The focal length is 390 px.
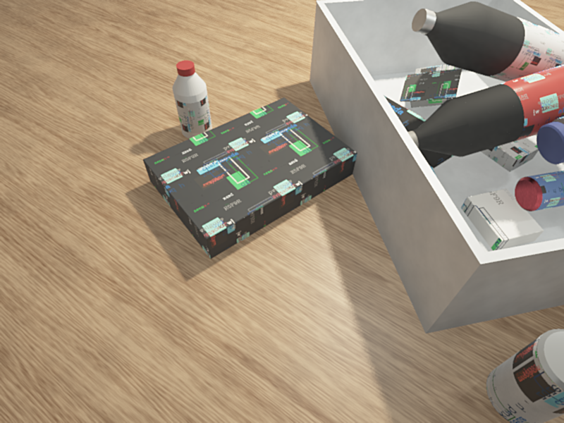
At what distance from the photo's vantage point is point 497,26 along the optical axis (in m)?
0.535

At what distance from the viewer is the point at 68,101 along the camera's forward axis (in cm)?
80.1

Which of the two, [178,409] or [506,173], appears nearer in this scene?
[178,409]

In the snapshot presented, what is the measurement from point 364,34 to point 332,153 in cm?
32.8

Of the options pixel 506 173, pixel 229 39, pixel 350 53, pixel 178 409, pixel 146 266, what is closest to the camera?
pixel 178 409

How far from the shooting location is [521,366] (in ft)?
1.280

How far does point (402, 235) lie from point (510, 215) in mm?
198

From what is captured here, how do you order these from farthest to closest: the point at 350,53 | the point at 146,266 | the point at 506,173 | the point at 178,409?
1. the point at 506,173
2. the point at 350,53
3. the point at 146,266
4. the point at 178,409

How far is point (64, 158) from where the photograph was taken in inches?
27.22

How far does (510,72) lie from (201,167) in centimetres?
49.8

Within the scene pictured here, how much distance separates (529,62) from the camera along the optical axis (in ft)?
1.898

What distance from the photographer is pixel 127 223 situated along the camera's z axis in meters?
0.602

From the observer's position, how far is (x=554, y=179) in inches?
22.24

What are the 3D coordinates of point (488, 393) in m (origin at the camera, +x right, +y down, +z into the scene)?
(0.240, 0.211, 0.448)

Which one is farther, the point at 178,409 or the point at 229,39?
the point at 229,39

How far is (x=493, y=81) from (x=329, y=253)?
1.941 ft

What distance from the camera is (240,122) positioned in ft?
2.252

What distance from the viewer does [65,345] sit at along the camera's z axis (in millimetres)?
480

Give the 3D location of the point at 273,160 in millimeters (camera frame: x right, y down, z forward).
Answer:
(-13, -83, 626)

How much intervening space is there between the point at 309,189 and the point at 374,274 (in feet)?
0.548

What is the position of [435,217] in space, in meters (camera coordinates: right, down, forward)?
(0.173, 0.007, 0.436)

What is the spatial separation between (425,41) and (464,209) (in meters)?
0.430

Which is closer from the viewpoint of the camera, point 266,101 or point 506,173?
point 506,173
